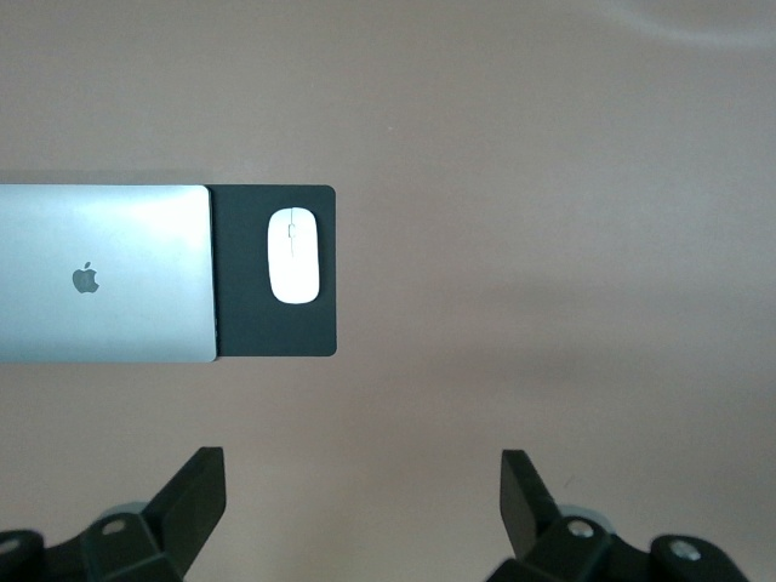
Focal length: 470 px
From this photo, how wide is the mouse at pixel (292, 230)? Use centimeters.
5.7
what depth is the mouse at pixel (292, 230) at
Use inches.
21.8
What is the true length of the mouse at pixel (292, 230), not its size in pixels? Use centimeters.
11.4
